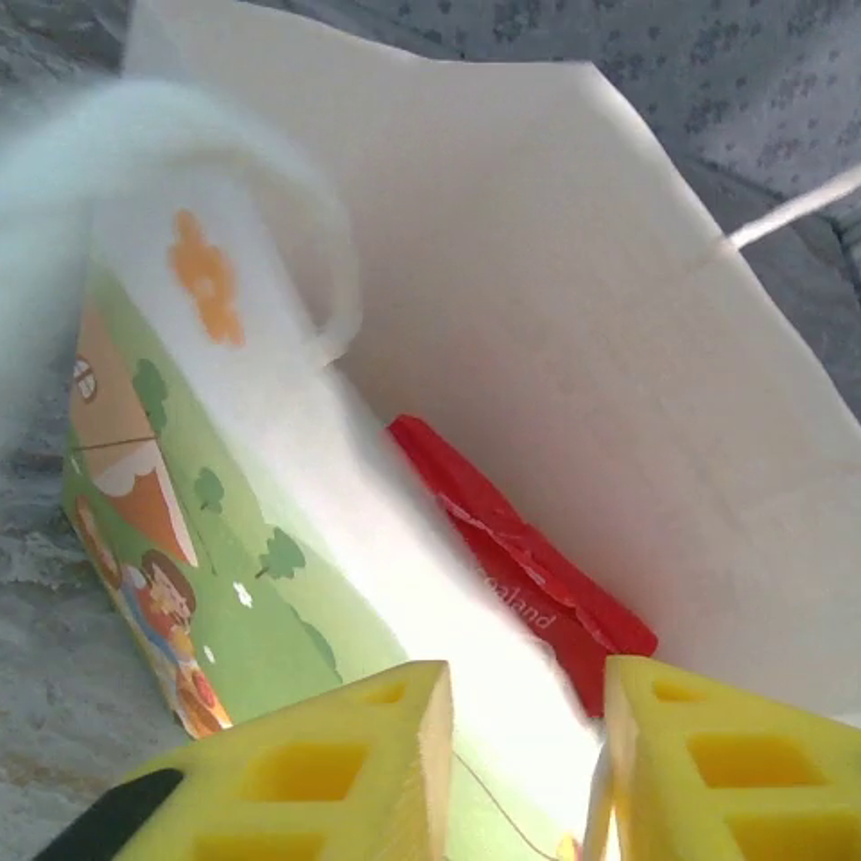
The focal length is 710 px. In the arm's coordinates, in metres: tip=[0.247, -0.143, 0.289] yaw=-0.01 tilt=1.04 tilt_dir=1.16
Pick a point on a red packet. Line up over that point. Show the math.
Red packet: at (526, 565)
Going straight down, the gripper lands at: (168, 759)
Error right in the image: about 0.073 m
Error up in the image: about 0.056 m
Image right, in the arm's axes = (cos(yaw), sin(yaw)) = (cos(-0.01), sin(-0.01)) = (1.000, -0.010)
Image up, in the arm's axes = (-sin(yaw), cos(yaw)) = (0.010, 1.000)
Move = error right * image right + error up * image up = 0.073 * (1.000, -0.010) + 0.056 * (0.010, 1.000) = (0.074, 0.055) m
New position = tip + move = (0.247, -0.143) + (0.074, 0.055) = (0.321, -0.088) m
Length of the move = sqrt(0.074^2 + 0.055^2) = 0.092 m
Lined up before the move (within 0.02 m)? 0.092 >= 0.02, so no
